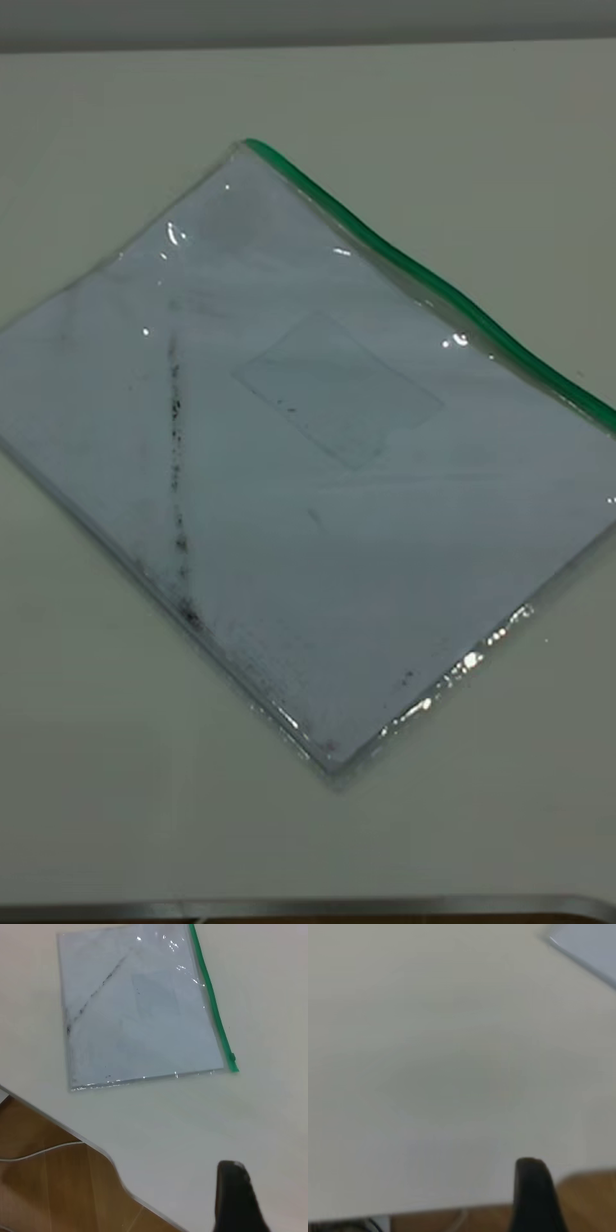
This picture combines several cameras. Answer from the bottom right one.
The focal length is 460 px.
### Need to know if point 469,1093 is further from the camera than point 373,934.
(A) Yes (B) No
(B) No

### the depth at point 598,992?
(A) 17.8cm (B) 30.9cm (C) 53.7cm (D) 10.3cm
(C) 53.7cm

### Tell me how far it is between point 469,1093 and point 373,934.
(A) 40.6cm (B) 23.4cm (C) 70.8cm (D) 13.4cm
(B) 23.4cm

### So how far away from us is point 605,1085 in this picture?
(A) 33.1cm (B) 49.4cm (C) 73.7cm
(B) 49.4cm

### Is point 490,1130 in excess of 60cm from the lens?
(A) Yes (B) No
(B) No

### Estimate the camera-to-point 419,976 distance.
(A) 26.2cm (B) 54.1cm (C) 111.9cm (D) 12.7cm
(B) 54.1cm

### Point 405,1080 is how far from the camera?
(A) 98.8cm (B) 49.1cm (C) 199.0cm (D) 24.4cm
(B) 49.1cm

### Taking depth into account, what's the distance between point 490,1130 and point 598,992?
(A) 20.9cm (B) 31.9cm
(A) 20.9cm

